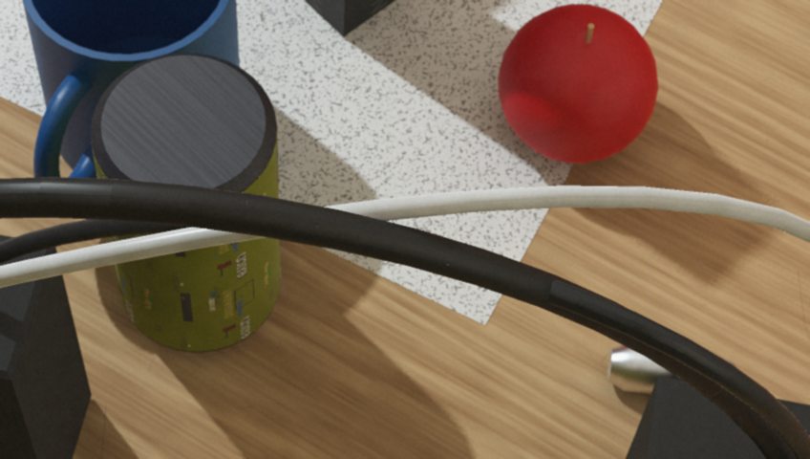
Which is nearer to the camera, would you say: the can near x=202, y=146 or the spot at x=563, y=322? The can near x=202, y=146
From the camera's point of view, is the spot at x=101, y=286 or the spot at x=717, y=448 farther away? The spot at x=101, y=286
In three-dimensional space, how far apart are the spot at x=352, y=27 and the can near x=202, y=146? 0.190 m
The spot at x=352, y=27 is how far from the camera? 0.816 m
